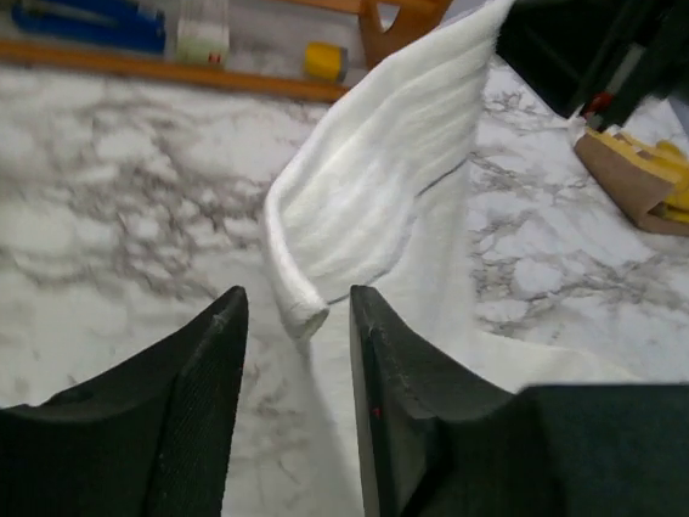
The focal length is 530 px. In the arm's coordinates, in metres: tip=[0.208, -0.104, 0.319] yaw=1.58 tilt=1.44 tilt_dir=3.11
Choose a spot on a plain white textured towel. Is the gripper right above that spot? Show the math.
Plain white textured towel: at (363, 213)
Where the gripper would land: (197, 464)
Error right in the picture ≈ 0.043 m
Error up in the picture ≈ 0.069 m
Picture right, in the arm's axes = (cos(yaw), sin(yaw)) = (cos(1.58), sin(1.58)) = (-0.009, 1.000)
Picture up, in the arm's axes = (-sin(yaw), cos(yaw)) = (-1.000, -0.009)
Move = error right × picture right + error up × picture up = 0.043 × (-0.009, 1.000) + 0.069 × (-1.000, -0.009) = (-0.069, 0.042) m
Target = tip + move = (0.208, -0.104) + (-0.069, 0.042) = (0.139, -0.062) m
Length of the move = √((-0.069)² + 0.042²) = 0.081 m
Lined up (within 0.02 m)? 0.081 ≥ 0.02, so no
